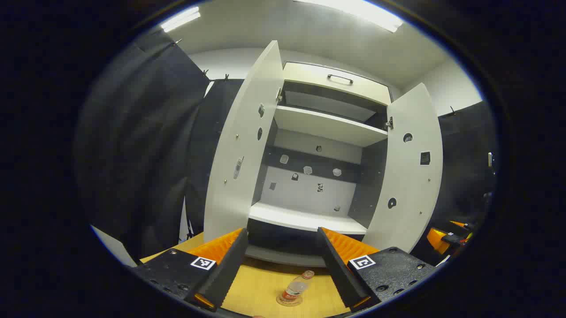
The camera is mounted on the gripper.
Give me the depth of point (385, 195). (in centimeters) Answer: 37.8 centimeters
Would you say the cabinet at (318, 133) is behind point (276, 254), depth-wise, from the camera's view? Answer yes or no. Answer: yes
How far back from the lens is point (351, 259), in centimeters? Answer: 7.2 centimeters
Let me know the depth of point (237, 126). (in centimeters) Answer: 24.4 centimeters
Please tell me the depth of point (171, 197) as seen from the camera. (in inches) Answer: 27.7 inches
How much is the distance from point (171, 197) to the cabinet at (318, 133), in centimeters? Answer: 101.7 centimeters
